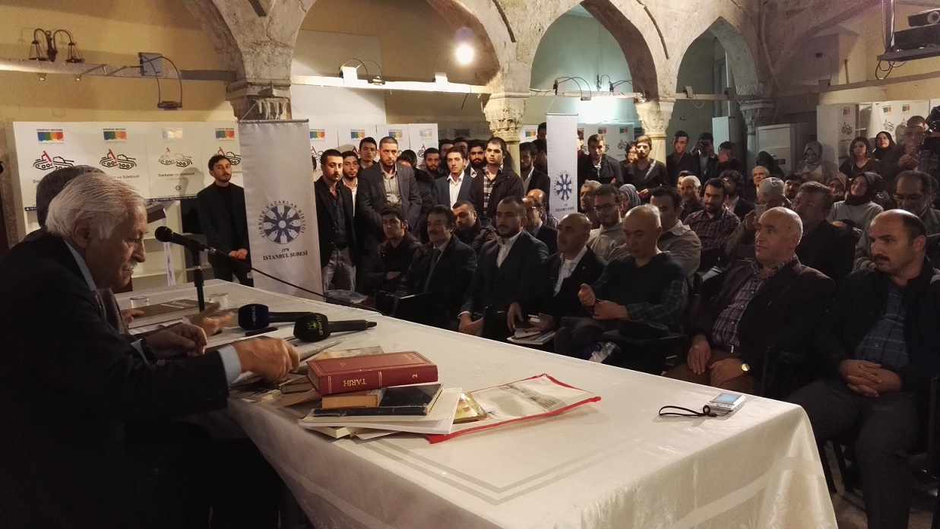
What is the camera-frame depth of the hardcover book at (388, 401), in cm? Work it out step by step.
Edge pixels: (321, 402), (435, 401)
Actual size across the line of sight: about 24.3 cm
Apparent size = sqrt((435 - 321)^2 + (402 - 401)^2) = 114 px
Focal length: about 670 px
Distance = focal length * actual size / apparent size = 670 * 24.3 / 114 = 142.8 cm
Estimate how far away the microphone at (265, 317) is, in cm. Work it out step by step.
Edge pixels: (237, 312), (312, 312)
Actual size across the line of sight: about 28.8 cm
Apparent size = 312 - 237 = 75 px
Distance = focal length * actual size / apparent size = 670 * 28.8 / 75 = 257.3 cm
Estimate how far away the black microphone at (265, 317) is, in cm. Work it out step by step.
Edge pixels: (237, 318), (313, 313)
Actual size across the line of sight: about 28.9 cm
Apparent size = sqrt((313 - 237)^2 + (318 - 313)^2) = 76 px
Distance = focal length * actual size / apparent size = 670 * 28.9 / 76 = 254.8 cm
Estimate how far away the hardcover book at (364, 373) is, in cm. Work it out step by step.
Edge pixels: (308, 378), (437, 367)
Actual size across the line of sight: about 27.3 cm
Apparent size = sqrt((437 - 308)^2 + (378 - 367)^2) = 129 px
Distance = focal length * actual size / apparent size = 670 * 27.3 / 129 = 141.8 cm
